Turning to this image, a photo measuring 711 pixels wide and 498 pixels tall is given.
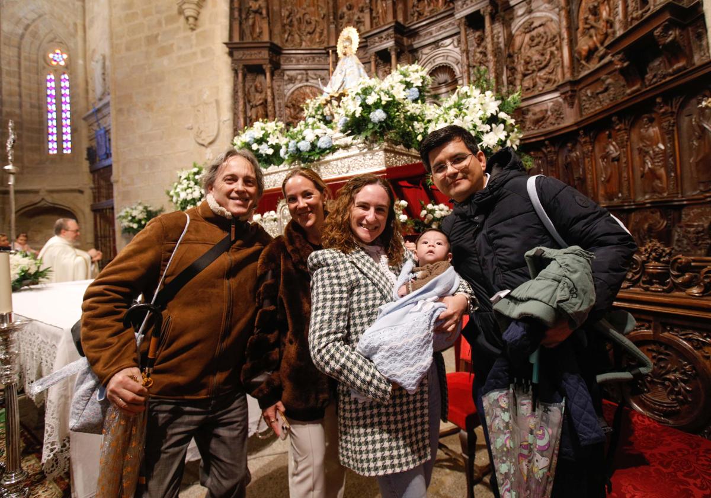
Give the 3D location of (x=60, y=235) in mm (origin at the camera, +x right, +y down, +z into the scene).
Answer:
(-4375, -207, 5188)

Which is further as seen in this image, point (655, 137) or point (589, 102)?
point (589, 102)

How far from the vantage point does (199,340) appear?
149cm

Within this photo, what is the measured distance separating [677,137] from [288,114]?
24.2ft

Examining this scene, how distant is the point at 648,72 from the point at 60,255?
856 centimetres

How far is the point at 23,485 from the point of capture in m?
2.10

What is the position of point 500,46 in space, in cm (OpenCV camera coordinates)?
(280, -391, 676)

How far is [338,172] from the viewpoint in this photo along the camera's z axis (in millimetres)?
3234

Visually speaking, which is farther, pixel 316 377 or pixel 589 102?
pixel 589 102

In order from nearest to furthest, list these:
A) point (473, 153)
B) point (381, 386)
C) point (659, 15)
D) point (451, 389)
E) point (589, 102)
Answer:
point (381, 386)
point (473, 153)
point (451, 389)
point (659, 15)
point (589, 102)

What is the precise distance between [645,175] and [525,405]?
504 centimetres

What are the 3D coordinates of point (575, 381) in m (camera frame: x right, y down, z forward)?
(0.75, 0.45, 1.20)

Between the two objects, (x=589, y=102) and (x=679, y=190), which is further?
(x=589, y=102)

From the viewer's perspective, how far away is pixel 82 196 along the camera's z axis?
44.2ft

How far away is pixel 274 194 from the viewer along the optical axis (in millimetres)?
3797

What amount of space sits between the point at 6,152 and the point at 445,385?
59.8ft

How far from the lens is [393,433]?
4.35 feet

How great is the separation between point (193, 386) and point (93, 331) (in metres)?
0.44

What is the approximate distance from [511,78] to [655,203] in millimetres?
3561

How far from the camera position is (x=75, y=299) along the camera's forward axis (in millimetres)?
3191

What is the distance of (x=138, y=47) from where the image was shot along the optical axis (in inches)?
357

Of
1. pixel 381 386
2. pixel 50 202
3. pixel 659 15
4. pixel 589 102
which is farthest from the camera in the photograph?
pixel 50 202

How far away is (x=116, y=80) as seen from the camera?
30.2 ft
